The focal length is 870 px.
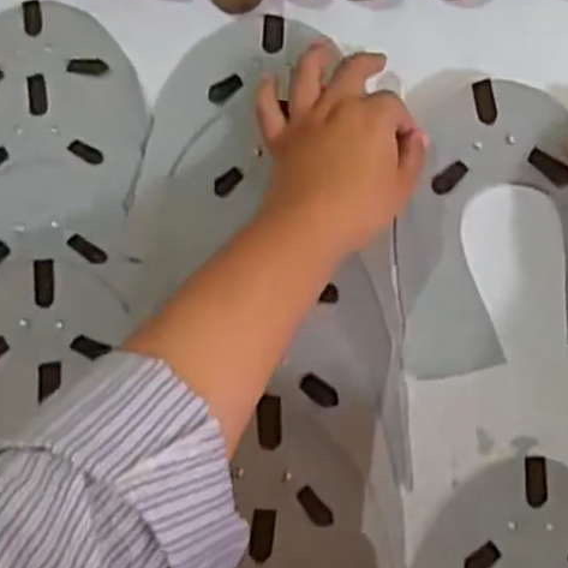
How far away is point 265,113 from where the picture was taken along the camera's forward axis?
0.483 metres

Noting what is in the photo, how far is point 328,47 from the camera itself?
0.496 m

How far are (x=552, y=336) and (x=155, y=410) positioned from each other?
0.244m

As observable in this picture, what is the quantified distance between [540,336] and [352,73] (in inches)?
7.07

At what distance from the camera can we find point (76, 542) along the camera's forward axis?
29.9 centimetres

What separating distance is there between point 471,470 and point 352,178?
0.550ft

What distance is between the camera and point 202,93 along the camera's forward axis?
53.7 cm

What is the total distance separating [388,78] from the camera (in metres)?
0.533

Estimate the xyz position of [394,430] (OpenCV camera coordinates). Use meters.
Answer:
(0.061, 0.079, 0.472)

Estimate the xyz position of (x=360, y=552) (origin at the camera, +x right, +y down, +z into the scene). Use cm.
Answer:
(4.1, 13.9, 45.5)

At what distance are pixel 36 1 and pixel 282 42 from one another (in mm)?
160

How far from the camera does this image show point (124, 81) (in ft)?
1.785

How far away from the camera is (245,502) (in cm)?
46.2

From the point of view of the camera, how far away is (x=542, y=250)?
1.607ft

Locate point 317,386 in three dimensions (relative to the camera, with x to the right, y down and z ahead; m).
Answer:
(0.020, 0.055, 0.479)

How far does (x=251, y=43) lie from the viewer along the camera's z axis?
21.55 inches
